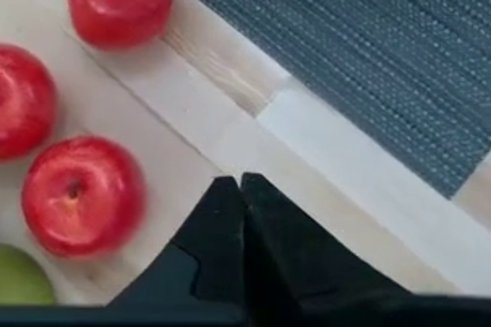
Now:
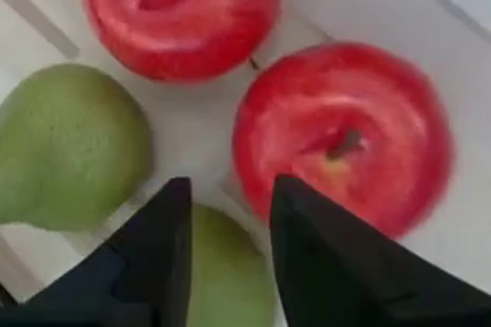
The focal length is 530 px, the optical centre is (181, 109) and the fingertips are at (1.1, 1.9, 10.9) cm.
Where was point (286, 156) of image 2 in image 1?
[47, 198]
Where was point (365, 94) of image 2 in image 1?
[89, 161]
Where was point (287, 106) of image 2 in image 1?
[48, 168]
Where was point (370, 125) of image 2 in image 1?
[91, 178]
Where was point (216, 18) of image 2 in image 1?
[12, 120]
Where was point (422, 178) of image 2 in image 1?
[120, 210]
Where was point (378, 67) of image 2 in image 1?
[97, 145]
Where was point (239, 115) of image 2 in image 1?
[26, 178]
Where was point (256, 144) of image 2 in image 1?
[33, 194]
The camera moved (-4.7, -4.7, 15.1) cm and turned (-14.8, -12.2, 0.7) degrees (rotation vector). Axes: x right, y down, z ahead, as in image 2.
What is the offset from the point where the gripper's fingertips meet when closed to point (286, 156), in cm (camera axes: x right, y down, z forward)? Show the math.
Match in image 1: (47, 198)
Lens distortion: small
Without the rotation = (47, 198) rotated by (14.8, 12.2, -0.7) degrees = (164, 60)
Parallax in x = 164 − 286 = -122 px
Pixels from centre = 164 − 181 = -17 px
Depth = (focal length × move right − pixels from centre × move ahead) ÷ parallax = (530 × (-4.7) − (-17) × 15.1) ÷ (-122) = (-2491 − (-256.7)) ÷ (-122) = -2234.3 ÷ (-122) = 18.3 cm
Right of the camera = (x − centre x) × depth ÷ focal length = (286 − 181) × 18.3 ÷ 530 = 3.6 cm
Down from the camera = (y − centre y) × depth ÷ focal length = (156 − 109) × 18.3 ÷ 530 = 1.6 cm
From the fingertips = (right, down, depth) − fingertips = (3.6, 1.6, 18.3) − (1.1, 1.9, 10.9) = (2.5, -0.3, 7.4) cm
Between the fingers? no
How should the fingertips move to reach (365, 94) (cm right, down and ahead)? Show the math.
Match in image 1: (89, 161)
Lens distortion: small
Without the rotation = (89, 161) rotated by (14.8, 12.2, -0.7) degrees = (203, 23)
Parallax in x = 203 − 365 = -162 px
Pixels from centre = 203 − 181 = 22 px
Depth = (focal length × move right − pixels from centre × move ahead) ÷ parallax = (530 × (-4.7) − 22 × 15.1) ÷ (-162) = (-2491 − 332.2) ÷ (-162) = -2823.2 ÷ (-162) = 17.4 cm
Right of the camera = (x − centre x) × depth ÷ focal length = (365 − 181) × 17.4 ÷ 530 = 6.0 cm
Down from the camera = (y − centre y) × depth ÷ focal length = (94 − 109) × 17.4 ÷ 530 = -0.5 cm
From the fingertips = (right, down, depth) − fingertips = (6.0, -0.5, 17.4) − (1.1, 1.9, 10.9) = (4.9, -2.4, 6.5) cm
Between the fingers? no
